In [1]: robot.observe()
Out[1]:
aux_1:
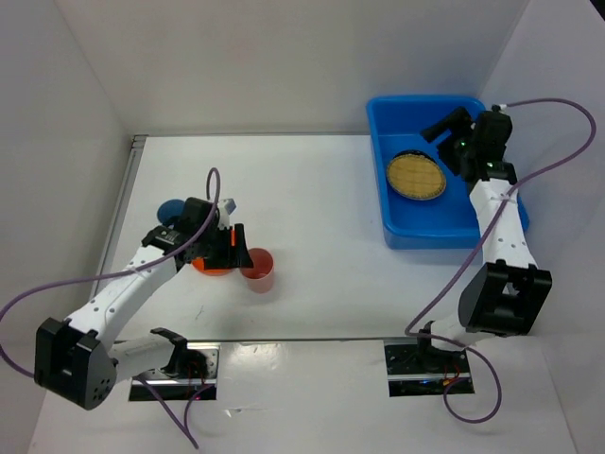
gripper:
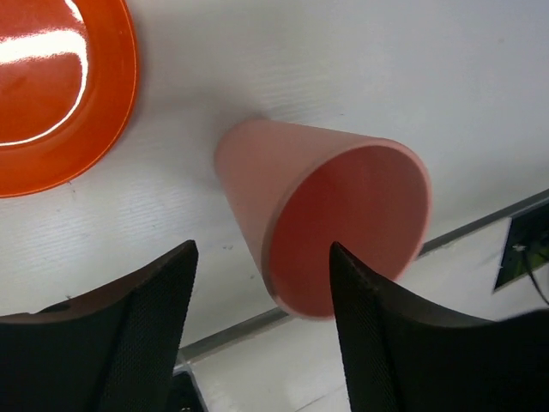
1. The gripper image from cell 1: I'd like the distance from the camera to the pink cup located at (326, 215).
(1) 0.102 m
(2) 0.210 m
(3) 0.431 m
(2) 0.210 m
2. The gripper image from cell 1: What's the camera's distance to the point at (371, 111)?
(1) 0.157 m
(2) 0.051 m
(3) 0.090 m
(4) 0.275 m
(4) 0.275 m
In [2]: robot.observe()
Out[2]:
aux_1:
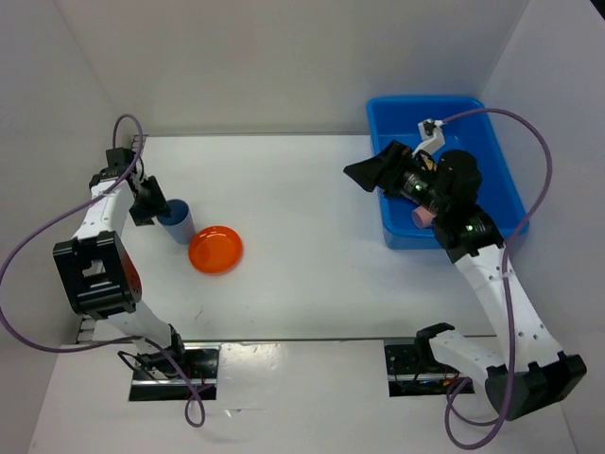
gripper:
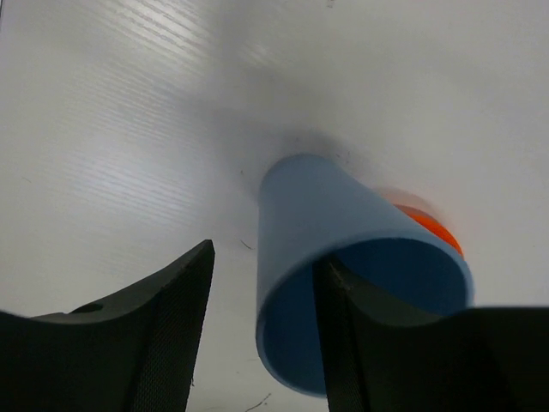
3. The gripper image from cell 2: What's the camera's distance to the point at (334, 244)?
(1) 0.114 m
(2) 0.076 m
(1) 0.114 m
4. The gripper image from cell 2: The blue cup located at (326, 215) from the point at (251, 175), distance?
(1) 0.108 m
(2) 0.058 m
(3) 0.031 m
(1) 0.108 m
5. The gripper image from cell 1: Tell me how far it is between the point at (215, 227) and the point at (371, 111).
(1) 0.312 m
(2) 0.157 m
(2) 0.157 m
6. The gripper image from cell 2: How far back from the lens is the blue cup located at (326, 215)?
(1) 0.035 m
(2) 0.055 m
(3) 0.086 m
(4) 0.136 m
(4) 0.136 m
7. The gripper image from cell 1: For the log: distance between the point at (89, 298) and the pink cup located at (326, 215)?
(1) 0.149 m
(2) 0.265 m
(1) 0.149 m
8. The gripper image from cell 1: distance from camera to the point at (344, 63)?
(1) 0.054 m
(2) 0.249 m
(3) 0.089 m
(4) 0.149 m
(2) 0.249 m
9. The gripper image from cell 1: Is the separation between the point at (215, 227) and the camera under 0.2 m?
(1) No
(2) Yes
(1) No
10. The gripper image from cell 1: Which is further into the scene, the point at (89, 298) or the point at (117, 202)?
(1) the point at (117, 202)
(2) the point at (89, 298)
(1) the point at (117, 202)
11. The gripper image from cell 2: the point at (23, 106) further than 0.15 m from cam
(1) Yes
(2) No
(1) Yes
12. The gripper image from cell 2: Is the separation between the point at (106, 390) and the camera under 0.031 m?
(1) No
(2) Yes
(1) No
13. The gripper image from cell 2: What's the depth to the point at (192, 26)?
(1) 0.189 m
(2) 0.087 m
(1) 0.189 m
